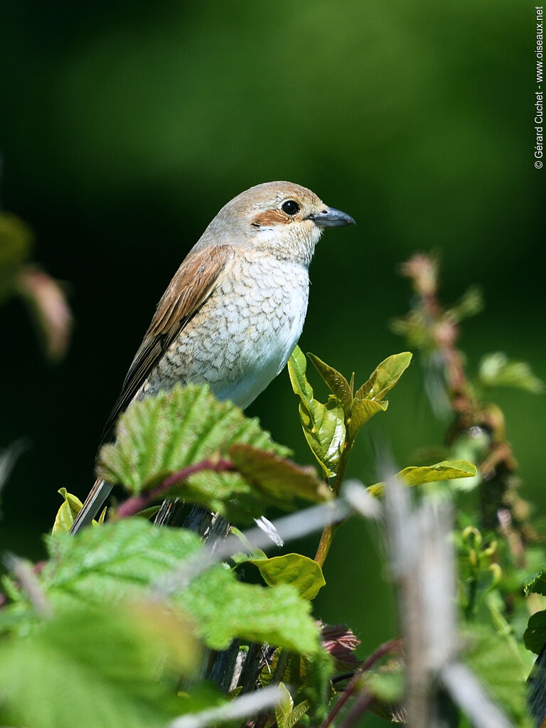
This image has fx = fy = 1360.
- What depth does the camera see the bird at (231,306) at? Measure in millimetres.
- approx. 492 millimetres
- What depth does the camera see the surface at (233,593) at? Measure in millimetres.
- approx. 253 millimetres
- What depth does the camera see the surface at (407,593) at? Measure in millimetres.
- approx. 237 millimetres
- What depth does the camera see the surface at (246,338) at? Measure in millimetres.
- approx. 482 millimetres
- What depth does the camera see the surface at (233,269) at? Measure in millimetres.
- approx. 507 millimetres
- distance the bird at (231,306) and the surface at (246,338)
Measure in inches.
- approx. 0.6 inches
